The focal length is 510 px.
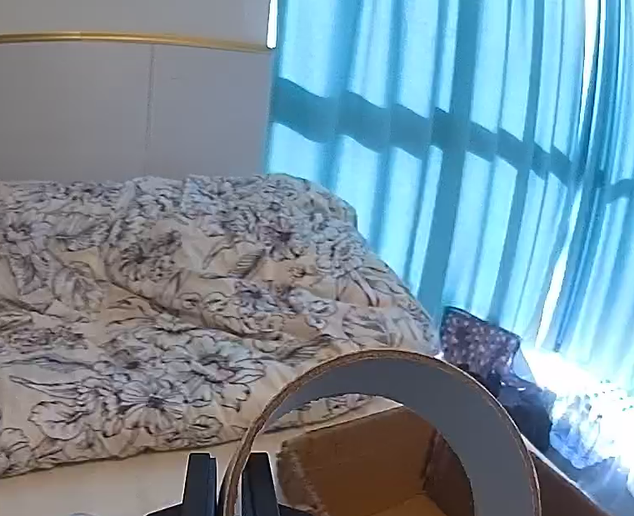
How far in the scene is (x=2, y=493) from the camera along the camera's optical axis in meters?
0.456

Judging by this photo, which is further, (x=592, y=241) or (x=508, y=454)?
(x=592, y=241)

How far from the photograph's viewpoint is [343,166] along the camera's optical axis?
5.275 feet

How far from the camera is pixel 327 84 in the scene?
1.484m

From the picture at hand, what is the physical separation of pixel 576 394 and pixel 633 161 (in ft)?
3.456

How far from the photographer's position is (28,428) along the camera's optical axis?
0.485 m

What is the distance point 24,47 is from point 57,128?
0.223 metres

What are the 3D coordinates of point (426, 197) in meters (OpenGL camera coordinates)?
(0.400, 0.221, -1.826)

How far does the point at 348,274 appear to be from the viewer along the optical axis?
0.858 metres

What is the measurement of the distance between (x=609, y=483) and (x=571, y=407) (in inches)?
13.57

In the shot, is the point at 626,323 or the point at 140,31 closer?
the point at 140,31

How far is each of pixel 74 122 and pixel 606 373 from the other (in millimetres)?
2274

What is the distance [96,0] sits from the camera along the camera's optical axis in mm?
1055

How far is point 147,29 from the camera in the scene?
1140mm

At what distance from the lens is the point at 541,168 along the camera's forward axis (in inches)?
79.71

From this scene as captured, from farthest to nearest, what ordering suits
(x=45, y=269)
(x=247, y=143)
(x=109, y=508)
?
(x=247, y=143) > (x=45, y=269) > (x=109, y=508)

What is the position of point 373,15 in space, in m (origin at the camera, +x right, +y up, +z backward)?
(0.203, 0.760, -1.481)

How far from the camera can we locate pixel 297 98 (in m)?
1.458

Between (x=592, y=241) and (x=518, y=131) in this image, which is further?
(x=592, y=241)

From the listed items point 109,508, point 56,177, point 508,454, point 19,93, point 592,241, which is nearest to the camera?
point 508,454

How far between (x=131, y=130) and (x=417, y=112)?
92.7 centimetres

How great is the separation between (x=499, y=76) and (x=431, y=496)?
1688 mm

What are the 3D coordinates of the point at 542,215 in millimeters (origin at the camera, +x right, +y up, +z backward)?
(999, 213, -2111)
